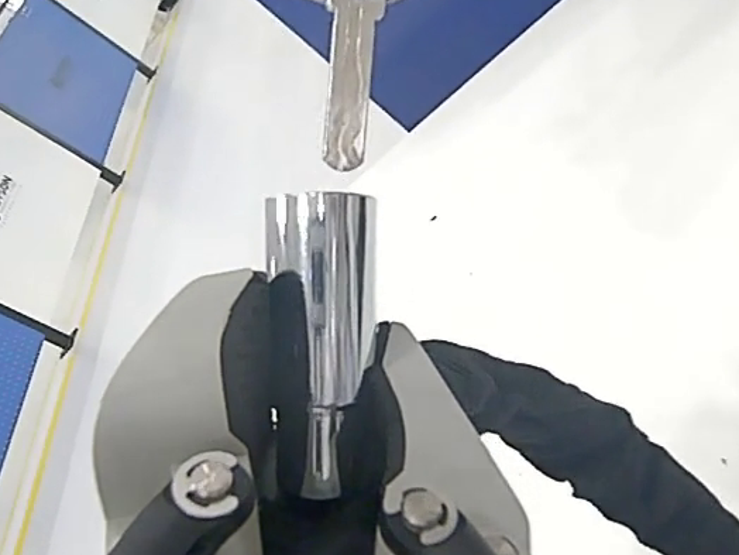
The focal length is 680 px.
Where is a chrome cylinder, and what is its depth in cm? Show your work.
Pixel: (320, 237)
Endpoints: (320, 192), (323, 499)
Size in the image = √((323 - 320)² + (499 - 192)²) = 307 px
Real size ≈ 5.1 cm
Distance = focal length × real size / size in the image = 680 × 5.1 / 307 = 11.3 cm
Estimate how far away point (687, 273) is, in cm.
36.9
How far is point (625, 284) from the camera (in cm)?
39.9
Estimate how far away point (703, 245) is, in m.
0.37
